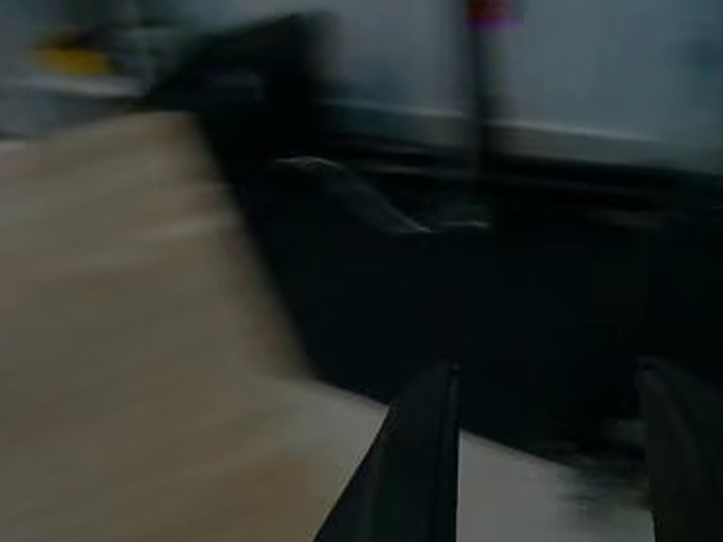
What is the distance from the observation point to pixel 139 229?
470mm

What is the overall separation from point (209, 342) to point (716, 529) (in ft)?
1.041

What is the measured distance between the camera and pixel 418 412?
10.0 centimetres

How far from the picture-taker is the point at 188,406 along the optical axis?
1.119ft

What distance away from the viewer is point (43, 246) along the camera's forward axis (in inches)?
18.52

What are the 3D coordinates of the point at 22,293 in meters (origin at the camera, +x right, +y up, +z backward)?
(-0.171, -0.012, -0.433)

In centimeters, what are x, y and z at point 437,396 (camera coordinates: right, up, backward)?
(1.1, -1.8, -11.1)

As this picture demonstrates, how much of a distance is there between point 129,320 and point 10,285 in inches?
3.32

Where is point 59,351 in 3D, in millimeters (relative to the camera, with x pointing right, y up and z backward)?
(-137, -38, -386)

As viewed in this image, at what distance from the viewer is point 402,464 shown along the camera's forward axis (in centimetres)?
7.8

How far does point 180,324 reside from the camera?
0.388 m

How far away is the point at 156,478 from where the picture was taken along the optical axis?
31.1 centimetres

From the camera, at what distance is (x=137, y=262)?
1.444ft

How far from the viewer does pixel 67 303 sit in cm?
41.9
